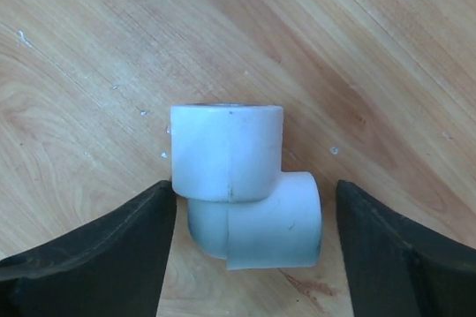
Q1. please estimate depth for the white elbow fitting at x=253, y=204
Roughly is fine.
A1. Close to 12 cm.

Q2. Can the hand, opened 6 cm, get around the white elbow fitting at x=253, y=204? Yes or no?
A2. yes

